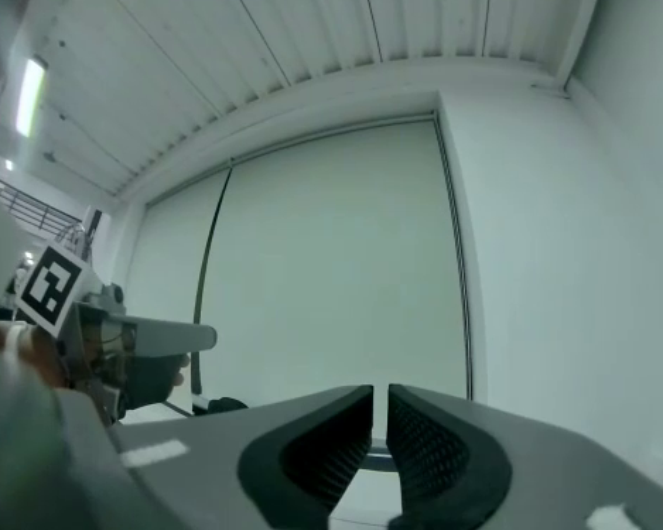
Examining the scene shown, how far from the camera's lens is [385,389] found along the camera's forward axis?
2.794 ft

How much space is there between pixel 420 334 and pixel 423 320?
67 mm

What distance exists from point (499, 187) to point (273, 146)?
1.698 metres

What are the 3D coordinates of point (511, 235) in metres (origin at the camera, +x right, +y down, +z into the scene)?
(0.712, -0.134, 0.666)

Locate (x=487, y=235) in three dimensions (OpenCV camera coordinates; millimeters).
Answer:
(614, -130, 706)

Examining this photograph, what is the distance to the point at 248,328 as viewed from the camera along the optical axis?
1.252m

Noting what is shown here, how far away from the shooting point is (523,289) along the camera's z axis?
0.588 meters

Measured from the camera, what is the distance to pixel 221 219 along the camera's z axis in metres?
1.689

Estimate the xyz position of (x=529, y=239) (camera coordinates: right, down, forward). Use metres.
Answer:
(0.786, -0.119, 0.628)

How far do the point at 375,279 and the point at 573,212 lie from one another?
101.8cm

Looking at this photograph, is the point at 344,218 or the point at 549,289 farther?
the point at 344,218

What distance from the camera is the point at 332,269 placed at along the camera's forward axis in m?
1.144

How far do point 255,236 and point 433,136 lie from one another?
1.363 metres

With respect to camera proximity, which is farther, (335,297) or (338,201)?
(338,201)

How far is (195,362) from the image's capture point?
1364 mm

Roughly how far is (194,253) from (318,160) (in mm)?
1246

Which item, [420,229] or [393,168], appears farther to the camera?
[393,168]

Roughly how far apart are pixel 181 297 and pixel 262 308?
897 millimetres

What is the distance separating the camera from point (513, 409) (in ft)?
1.552

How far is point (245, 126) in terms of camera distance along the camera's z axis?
1639 millimetres

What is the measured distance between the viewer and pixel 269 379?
3.606 ft
